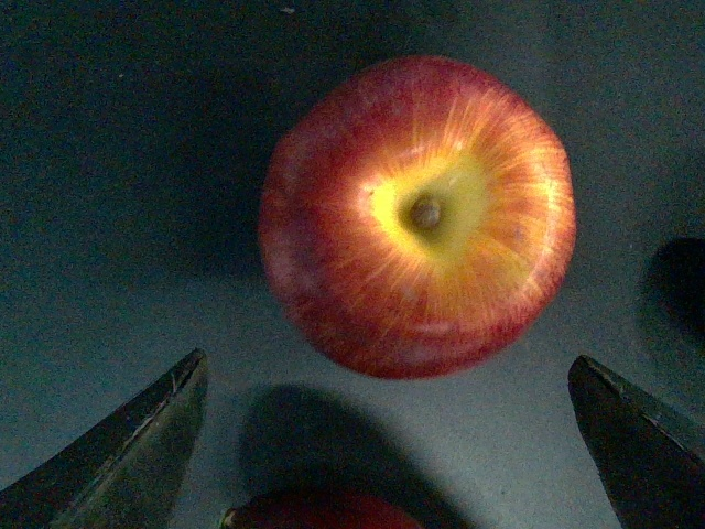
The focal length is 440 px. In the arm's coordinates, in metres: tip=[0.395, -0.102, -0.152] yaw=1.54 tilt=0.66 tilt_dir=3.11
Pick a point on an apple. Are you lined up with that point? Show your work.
Apple: pixel (419, 215)
Spot straight below the gripper: (387, 368)
Offset right in the image ~ 0.005 m
Offset up in the image ~ 0.033 m
Image right, in the arm's axes = (cos(yaw), sin(yaw)) = (cos(1.54), sin(1.54)) = (0.031, 1.000)
Image up, in the arm's axes = (-sin(yaw), cos(yaw)) = (-1.000, 0.031)
Move = offset right * image right + offset up * image up = 0.005 * (0.031, 1.000) + 0.033 * (-1.000, 0.031) = (-0.033, 0.006) m
New position = tip + move = (0.395, -0.102) + (-0.033, 0.006) = (0.362, -0.096) m
Length of the move = sqrt((-0.033)**2 + 0.006**2) = 0.034 m
Lined up (within 0.02 m)? 0.034 >= 0.02, so no
